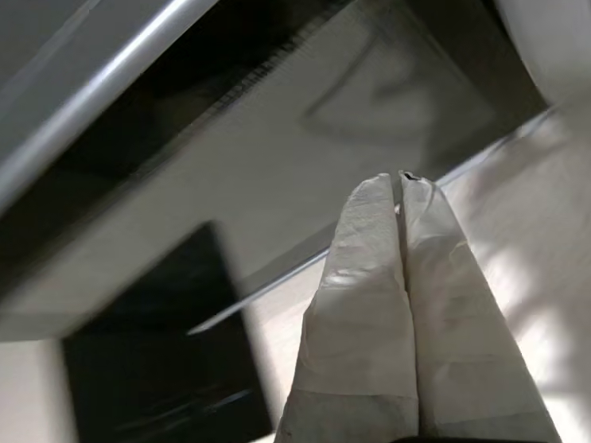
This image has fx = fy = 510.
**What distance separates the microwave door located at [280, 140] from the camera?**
24.0 centimeters

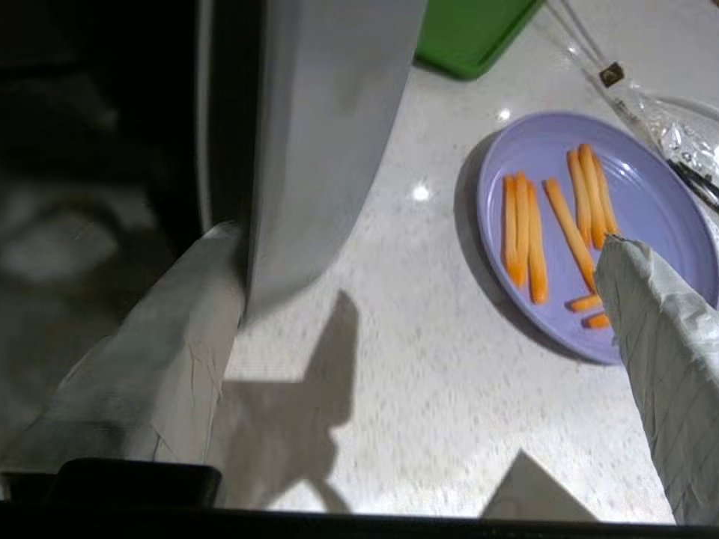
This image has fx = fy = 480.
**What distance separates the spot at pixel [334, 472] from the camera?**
22.8 centimeters

